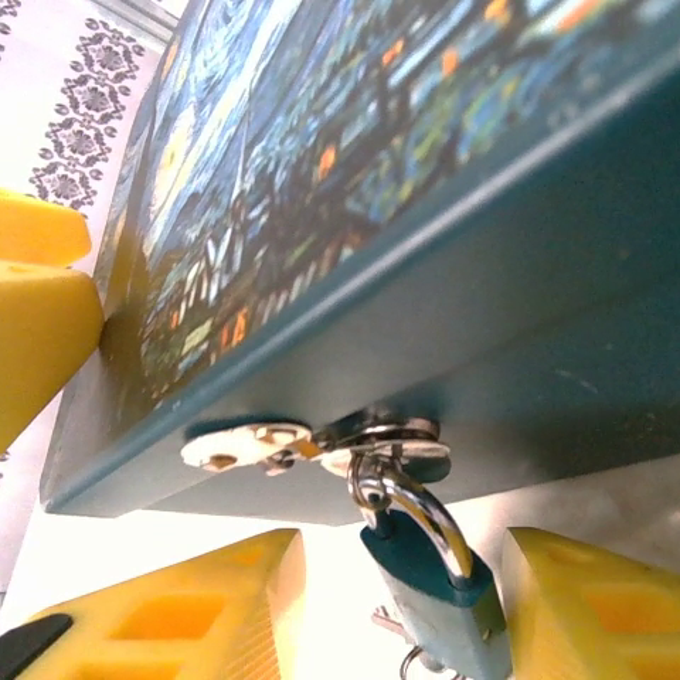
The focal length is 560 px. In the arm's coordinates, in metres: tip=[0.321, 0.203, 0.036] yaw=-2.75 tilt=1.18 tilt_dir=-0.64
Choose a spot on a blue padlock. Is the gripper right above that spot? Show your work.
Blue padlock: pixel (438, 607)
Going straight down, the gripper lands at: (406, 556)
Gap right in the picture ≈ 0.010 m
Gap up in the picture ≈ -0.007 m
Picture right, in the arm's axes = (cos(yaw), sin(yaw)) = (cos(-2.75), sin(-2.75)) = (-0.924, -0.382)
Picture up, in the arm's axes = (-sin(yaw), cos(yaw)) = (0.382, -0.924)
Move = gap right * picture right + gap up * picture up = 0.010 * (-0.924, -0.382) + (-0.007) * (0.382, -0.924) = (-0.012, 0.003) m
Goal = tip + move = (0.321, 0.203) + (-0.012, 0.003) = (0.309, 0.206) m
Distance to move = sqrt((-0.012)^2 + 0.003^2) = 0.012 m
Lined up (within 0.02 m)? 0.012 < 0.02, so yes
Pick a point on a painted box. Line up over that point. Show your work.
Painted box: pixel (629, 284)
Going straight down, the gripper lands at: (406, 556)
Gap right in the picture ≈ 0.060 m
Gap up in the picture ≈ 0.012 m
Picture right, in the arm's axes = (cos(yaw), sin(yaw)) = (cos(-2.75), sin(-2.75)) = (-0.924, -0.382)
Picture up, in the arm's axes = (-sin(yaw), cos(yaw)) = (0.382, -0.924)
Move = gap right * picture right + gap up * picture up = 0.060 * (-0.924, -0.382) + 0.012 * (0.382, -0.924) = (-0.051, -0.034) m
Goal = tip + move = (0.321, 0.203) + (-0.051, -0.034) = (0.270, 0.169) m
Distance to move = sqrt((-0.051)^2 + (-0.034)^2) = 0.061 m
Lined up to begin with (within 0.02 m)? 0.061 >= 0.02, so no
